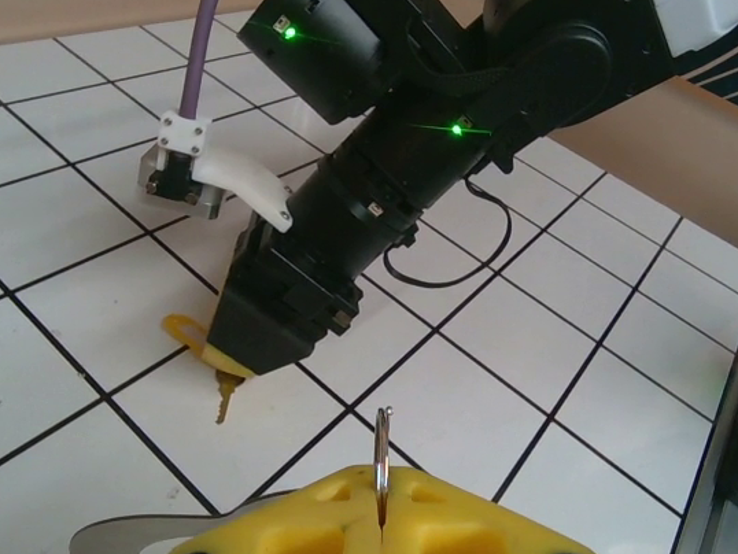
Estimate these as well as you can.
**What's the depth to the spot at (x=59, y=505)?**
I'd say 0.256 m.

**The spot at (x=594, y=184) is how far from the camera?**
0.630 m from the camera.

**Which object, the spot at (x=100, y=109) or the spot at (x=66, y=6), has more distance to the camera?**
Farther: the spot at (x=66, y=6)

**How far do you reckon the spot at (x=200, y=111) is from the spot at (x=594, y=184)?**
Best guess: 0.439 m.

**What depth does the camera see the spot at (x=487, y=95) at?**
Around 0.218 m.

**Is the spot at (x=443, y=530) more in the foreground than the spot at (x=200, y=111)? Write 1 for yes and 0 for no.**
1

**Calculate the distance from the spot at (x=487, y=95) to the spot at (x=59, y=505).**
Approximately 0.271 m.

